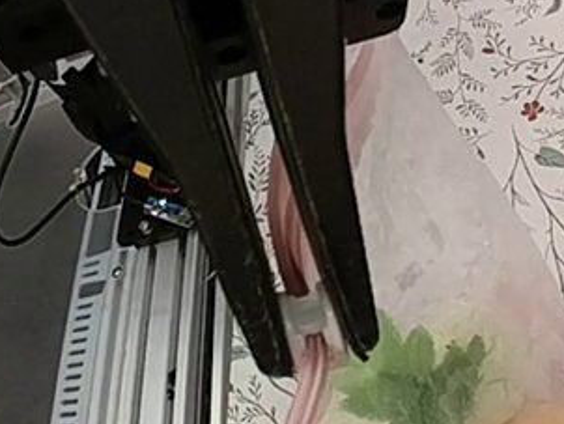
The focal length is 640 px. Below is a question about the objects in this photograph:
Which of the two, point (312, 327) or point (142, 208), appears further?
point (142, 208)

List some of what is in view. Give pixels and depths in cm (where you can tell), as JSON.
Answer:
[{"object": "slider", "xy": [310, 318], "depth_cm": 10.4}, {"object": "pink zipper strip", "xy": [312, 398]}]

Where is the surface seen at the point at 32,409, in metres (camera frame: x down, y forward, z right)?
(0.172, 0.497, -0.209)

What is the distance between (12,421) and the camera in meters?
0.50

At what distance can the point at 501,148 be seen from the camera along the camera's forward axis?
0.45 meters

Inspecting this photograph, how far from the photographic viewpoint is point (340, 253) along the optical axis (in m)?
0.10

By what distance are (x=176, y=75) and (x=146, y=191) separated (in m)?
0.48

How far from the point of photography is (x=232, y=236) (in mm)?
96

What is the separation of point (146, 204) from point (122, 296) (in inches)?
3.28

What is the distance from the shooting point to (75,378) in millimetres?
498

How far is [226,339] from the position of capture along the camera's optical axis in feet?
1.52

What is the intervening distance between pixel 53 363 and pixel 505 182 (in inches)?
15.53

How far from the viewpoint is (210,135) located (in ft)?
0.31

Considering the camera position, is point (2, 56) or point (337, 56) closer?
point (337, 56)

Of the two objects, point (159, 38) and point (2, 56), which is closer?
point (159, 38)

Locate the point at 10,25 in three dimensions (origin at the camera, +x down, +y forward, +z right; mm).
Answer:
(-36, 113, -54)

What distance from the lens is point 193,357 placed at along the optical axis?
466 mm
